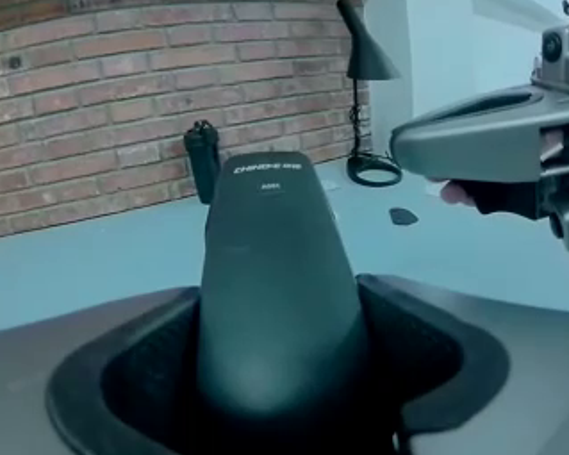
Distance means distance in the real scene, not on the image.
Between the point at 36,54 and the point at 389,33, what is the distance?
1.006 m

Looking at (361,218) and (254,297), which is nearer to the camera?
(254,297)

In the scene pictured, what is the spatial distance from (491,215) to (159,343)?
617 millimetres

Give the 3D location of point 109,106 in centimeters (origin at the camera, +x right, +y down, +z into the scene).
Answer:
(-43.7, -27.6, 54.2)

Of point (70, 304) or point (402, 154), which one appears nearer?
point (402, 154)

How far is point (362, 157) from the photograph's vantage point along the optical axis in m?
0.805

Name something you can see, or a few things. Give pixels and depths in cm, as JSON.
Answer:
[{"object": "handset", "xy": [275, 284], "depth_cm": 10.3}]

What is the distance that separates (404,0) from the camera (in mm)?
564

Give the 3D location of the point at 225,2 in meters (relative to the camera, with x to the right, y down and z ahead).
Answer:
(-0.158, -0.581, 0.533)

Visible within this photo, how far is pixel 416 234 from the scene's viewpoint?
0.481m

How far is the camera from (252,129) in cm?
72.9

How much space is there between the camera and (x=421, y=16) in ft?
1.982

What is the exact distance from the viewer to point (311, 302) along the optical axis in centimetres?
10.1

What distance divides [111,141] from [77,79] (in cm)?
17.9

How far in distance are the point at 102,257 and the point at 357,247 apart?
490 millimetres

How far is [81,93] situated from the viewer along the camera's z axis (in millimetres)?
498

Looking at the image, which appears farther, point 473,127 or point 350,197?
point 350,197

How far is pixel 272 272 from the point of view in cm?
10.5
